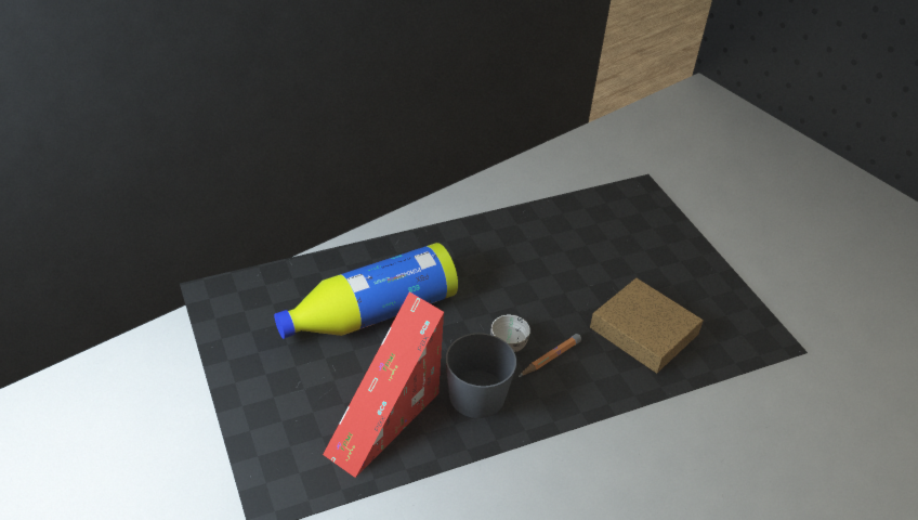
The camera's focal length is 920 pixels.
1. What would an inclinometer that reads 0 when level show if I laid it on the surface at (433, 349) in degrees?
90
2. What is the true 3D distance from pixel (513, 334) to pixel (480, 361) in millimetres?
77
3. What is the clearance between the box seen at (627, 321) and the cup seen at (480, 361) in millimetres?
142
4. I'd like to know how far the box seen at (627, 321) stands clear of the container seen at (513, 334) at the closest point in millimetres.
80
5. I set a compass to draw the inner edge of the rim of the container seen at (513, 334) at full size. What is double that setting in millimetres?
44
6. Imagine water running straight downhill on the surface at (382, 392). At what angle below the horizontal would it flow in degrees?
44
